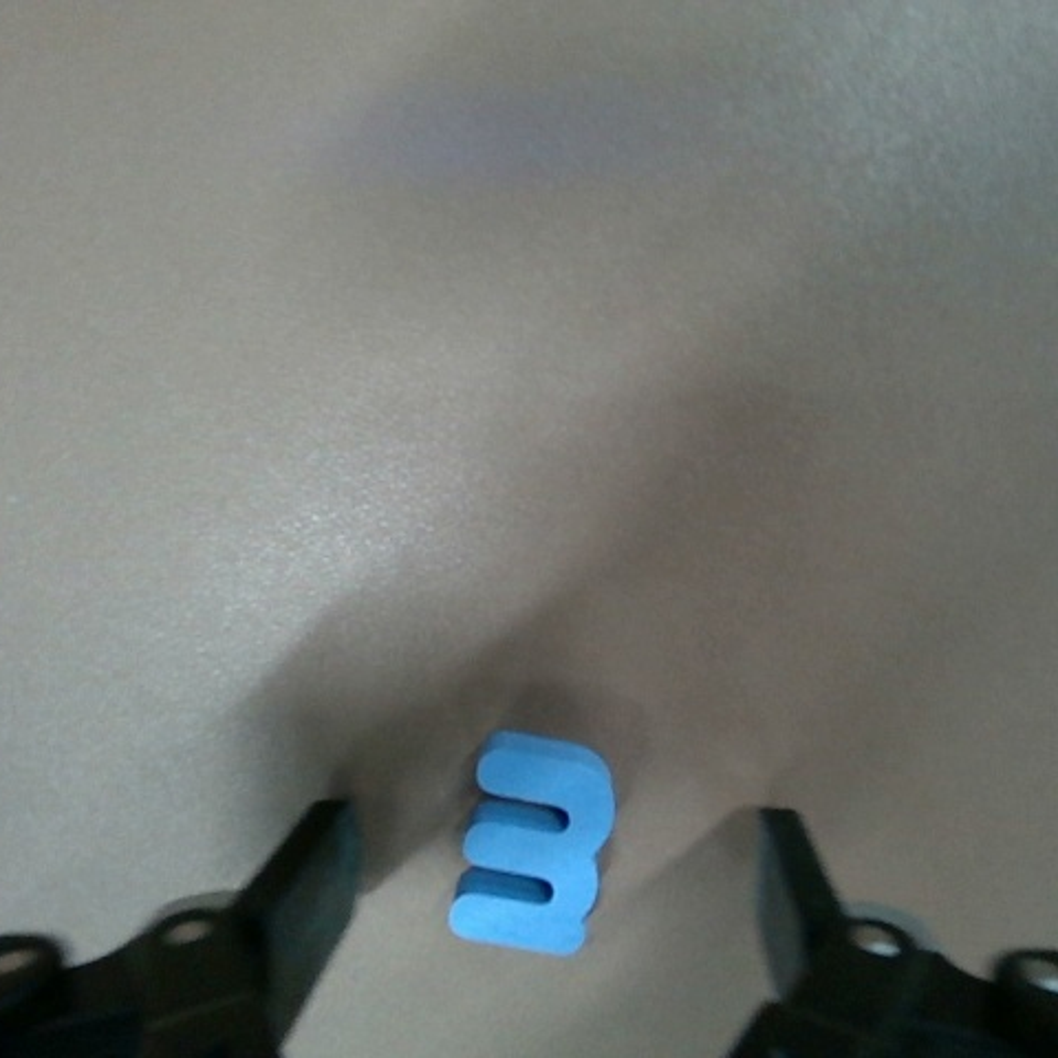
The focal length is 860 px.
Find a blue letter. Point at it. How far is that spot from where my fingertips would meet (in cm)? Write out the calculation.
Where the fingertips would meet: at (555, 861), depth ≈ 16.4 cm
Blue letter: at (536, 847), depth ≈ 14.6 cm
Forward = object depth - fingertip depth = 14.6 - 16.4 = -1.8 cm
Right of the fingertips ≈ -0.2 cm
Down from the fingertips ≈ -0.9 cm
Straight-line distance = √(forward² + right² + down²) = √((-1.8)² + (-0.2)² + (-0.9)²) = 2.0 cm
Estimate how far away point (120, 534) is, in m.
0.142
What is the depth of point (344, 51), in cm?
12.8
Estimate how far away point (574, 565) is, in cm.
14.4
